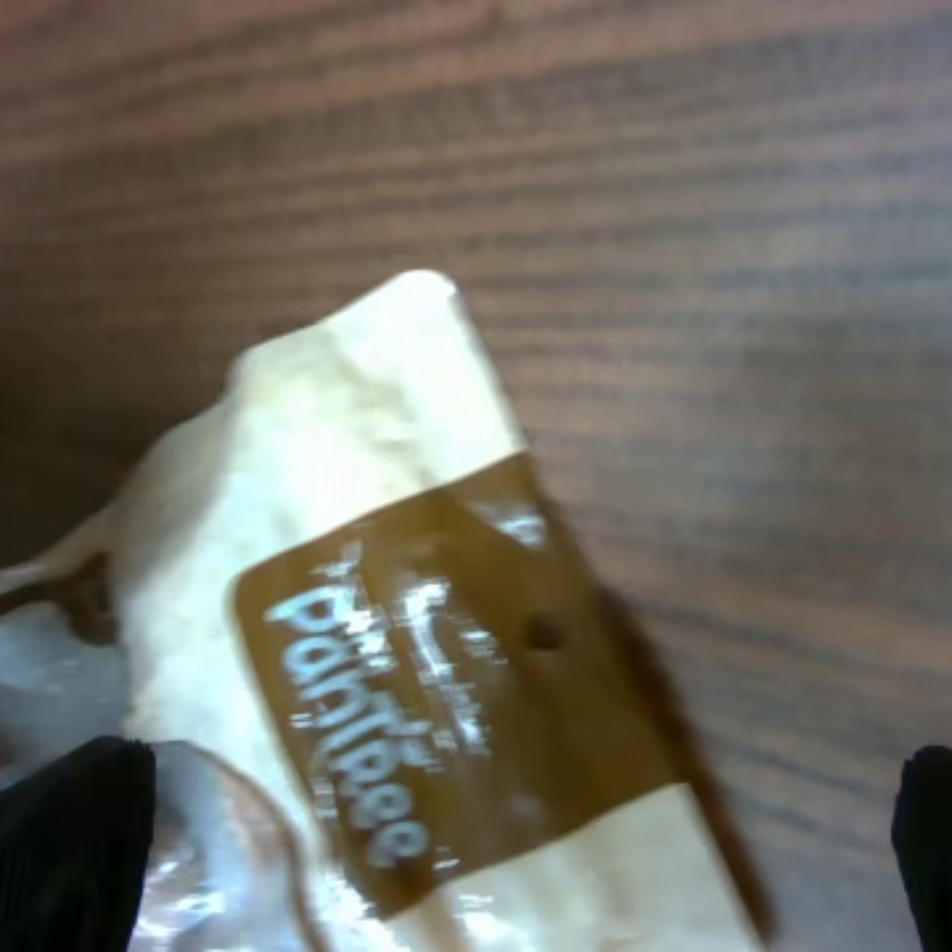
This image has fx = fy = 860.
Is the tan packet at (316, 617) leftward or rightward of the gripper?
Easy: left.

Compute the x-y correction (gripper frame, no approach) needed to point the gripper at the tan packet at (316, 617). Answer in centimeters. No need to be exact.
Shift 4 centimeters to the left and 3 centimeters down.

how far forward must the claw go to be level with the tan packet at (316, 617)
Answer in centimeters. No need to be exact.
Estimated 8 centimeters.

